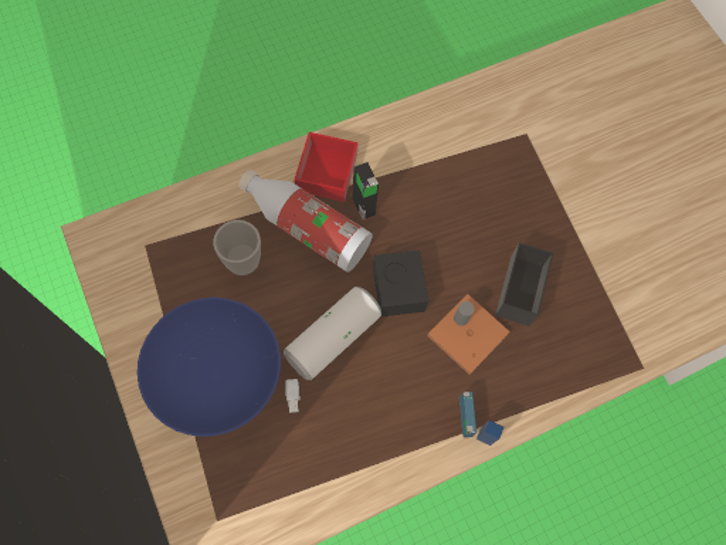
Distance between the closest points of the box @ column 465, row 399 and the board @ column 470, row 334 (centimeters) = 3
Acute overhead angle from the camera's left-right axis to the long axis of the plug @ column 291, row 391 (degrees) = 84
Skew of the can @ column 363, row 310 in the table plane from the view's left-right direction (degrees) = 44
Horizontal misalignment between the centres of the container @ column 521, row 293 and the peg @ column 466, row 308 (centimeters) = 10
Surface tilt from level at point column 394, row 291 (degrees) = 2
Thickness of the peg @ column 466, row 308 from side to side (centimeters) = 2
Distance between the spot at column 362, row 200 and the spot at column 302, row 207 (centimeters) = 8
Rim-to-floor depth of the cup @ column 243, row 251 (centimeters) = 6
